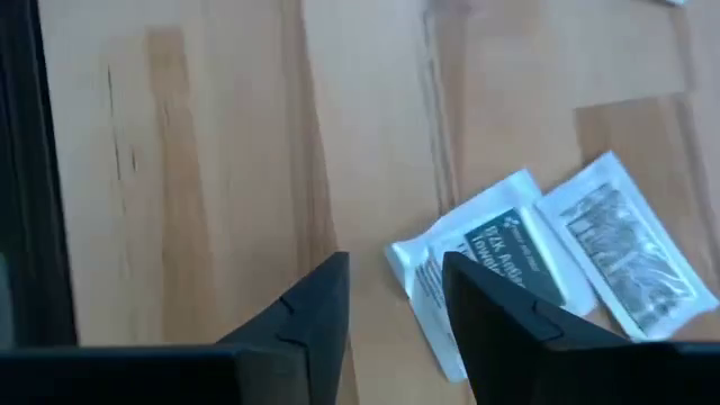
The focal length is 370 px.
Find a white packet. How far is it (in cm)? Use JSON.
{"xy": [599, 214], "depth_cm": 13.3}
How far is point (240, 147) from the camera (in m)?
0.132
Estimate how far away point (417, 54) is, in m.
0.136
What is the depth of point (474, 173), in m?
0.135
